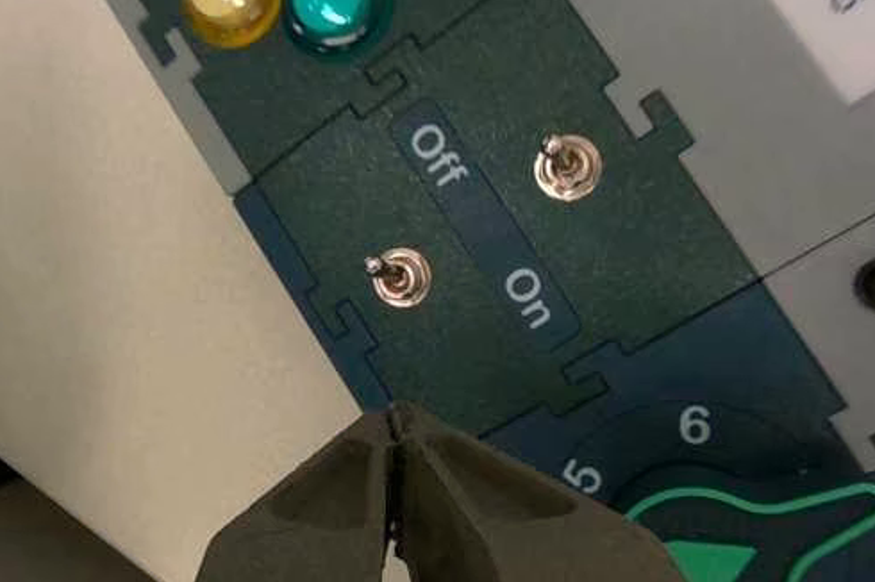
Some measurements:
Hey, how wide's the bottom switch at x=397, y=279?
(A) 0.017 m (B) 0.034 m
A
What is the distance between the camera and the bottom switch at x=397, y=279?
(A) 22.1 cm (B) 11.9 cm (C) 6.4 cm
A
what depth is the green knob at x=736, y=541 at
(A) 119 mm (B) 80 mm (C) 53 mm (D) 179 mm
D
